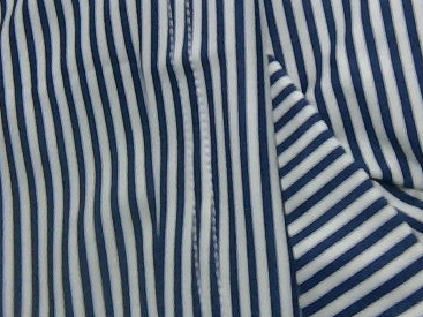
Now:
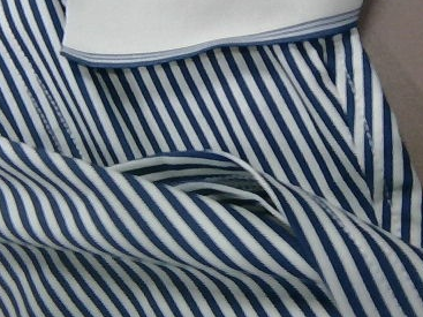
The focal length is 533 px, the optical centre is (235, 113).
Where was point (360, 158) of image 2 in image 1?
out of view
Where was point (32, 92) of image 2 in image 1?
out of view
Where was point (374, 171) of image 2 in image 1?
out of view
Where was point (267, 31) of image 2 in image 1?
out of view
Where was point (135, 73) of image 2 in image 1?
out of view
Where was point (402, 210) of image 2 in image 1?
out of view
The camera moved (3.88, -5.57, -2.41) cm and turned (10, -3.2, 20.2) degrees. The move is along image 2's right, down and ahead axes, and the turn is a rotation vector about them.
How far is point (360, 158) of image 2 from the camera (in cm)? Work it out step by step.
Match in image 1: out of view, so can't triangulate
Depth by eye: about 17.5 cm
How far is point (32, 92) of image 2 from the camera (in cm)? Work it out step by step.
Match in image 1: out of view, so can't triangulate
Depth by eye: about 22.3 cm
